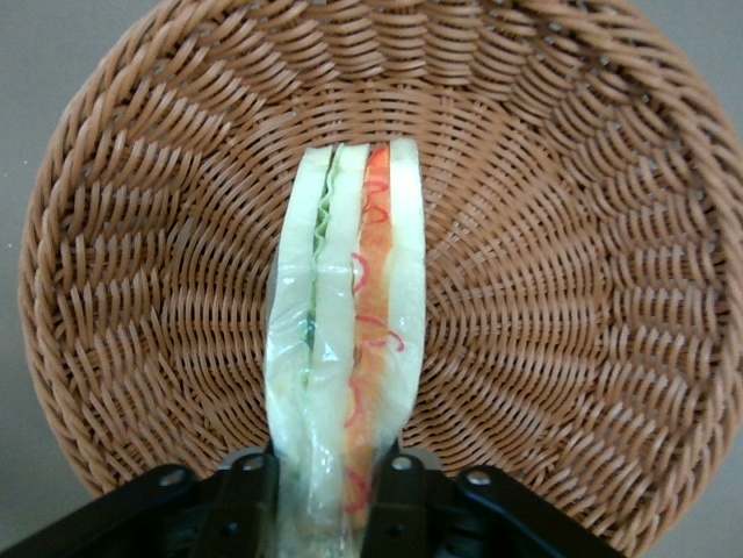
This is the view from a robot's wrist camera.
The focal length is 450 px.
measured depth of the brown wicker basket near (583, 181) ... 20 centimetres
